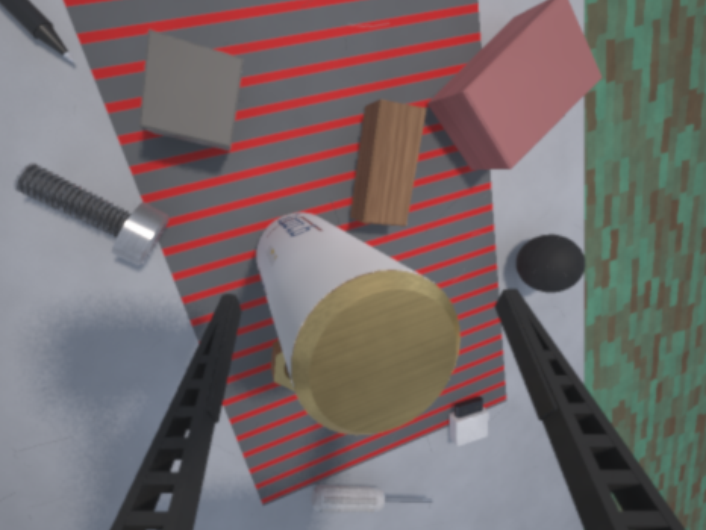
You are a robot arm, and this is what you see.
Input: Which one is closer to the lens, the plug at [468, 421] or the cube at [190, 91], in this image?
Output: cube
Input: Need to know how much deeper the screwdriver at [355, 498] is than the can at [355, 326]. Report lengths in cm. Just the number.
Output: 18.1
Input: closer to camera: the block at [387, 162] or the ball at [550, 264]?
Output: block
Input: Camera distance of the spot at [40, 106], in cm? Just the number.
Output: 15.6
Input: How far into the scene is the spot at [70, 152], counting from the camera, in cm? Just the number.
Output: 16.5
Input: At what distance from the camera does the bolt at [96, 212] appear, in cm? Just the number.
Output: 15.8
